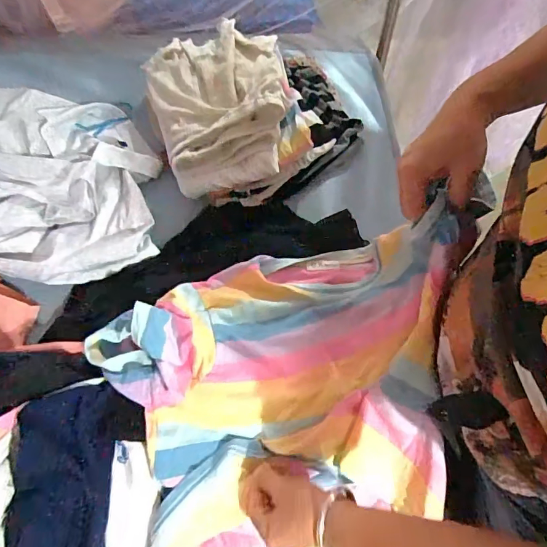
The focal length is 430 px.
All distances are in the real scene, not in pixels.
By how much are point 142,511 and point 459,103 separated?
21.02 inches

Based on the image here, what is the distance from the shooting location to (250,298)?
0.60 m

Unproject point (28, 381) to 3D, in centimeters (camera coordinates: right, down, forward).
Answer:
(-29.5, 12.9, 55.3)

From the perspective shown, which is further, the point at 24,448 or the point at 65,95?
the point at 65,95

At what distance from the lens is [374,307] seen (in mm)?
569

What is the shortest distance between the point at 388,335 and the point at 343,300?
84 millimetres

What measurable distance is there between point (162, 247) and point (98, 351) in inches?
7.90

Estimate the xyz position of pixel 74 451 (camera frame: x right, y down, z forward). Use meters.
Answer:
(-0.222, 0.198, 0.513)

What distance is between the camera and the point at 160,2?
88.3 cm

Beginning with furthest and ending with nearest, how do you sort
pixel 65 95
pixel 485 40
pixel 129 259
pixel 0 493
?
pixel 65 95
pixel 129 259
pixel 485 40
pixel 0 493

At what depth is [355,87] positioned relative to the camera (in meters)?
0.81

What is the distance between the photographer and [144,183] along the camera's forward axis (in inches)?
28.84

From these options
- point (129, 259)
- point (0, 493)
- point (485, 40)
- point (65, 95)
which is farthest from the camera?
point (65, 95)

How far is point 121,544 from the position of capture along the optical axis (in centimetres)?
50.2

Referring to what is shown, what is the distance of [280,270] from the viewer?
2.079ft

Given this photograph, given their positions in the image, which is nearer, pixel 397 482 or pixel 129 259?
pixel 397 482

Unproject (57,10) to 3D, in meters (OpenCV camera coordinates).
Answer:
(-0.453, -0.557, 0.910)

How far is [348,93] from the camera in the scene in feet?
2.60

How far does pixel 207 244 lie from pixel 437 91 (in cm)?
46.2

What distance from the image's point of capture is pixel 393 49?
95.7 centimetres

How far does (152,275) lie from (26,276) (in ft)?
0.57

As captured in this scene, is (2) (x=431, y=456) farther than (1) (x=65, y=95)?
No

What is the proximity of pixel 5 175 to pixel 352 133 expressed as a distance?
0.58m
